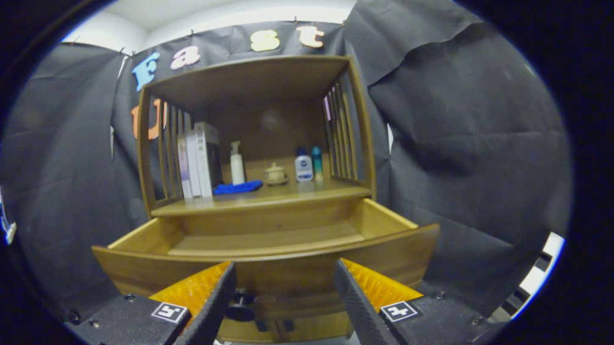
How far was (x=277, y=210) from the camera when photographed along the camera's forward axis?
0.49 meters

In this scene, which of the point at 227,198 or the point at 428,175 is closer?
the point at 227,198

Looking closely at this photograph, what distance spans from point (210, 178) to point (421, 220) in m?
0.88

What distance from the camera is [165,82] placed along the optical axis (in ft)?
1.16

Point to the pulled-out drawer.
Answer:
(264, 251)

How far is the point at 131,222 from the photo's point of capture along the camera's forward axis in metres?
0.82

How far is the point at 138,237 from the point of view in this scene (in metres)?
0.26

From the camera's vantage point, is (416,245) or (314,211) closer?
(416,245)

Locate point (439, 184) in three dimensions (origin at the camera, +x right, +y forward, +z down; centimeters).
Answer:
(54.5, 65.3, 4.0)

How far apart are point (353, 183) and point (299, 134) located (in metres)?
0.33

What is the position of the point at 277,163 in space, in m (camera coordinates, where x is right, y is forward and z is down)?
(-0.111, 0.730, -0.041)

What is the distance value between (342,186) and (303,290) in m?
0.38

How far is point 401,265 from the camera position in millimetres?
197

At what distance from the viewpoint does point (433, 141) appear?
658 mm

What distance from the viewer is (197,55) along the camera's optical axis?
36.63 inches

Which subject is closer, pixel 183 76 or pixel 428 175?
pixel 183 76

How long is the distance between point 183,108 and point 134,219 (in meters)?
0.93

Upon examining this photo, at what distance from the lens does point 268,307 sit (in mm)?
175
